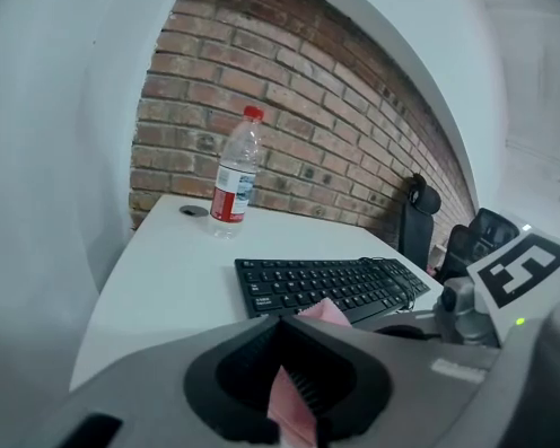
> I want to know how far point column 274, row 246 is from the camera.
That's 33.6 cm.
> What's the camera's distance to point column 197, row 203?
Roughly 41.1 cm from the viewpoint.
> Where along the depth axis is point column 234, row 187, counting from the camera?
Estimated at 26.5 cm.
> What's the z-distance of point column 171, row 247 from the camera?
Estimated at 22.9 cm.
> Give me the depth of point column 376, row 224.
I'd estimate 81.0 cm.
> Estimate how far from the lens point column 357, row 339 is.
About 6.3 cm.
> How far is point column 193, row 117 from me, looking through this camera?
Looks like 35.9 cm.
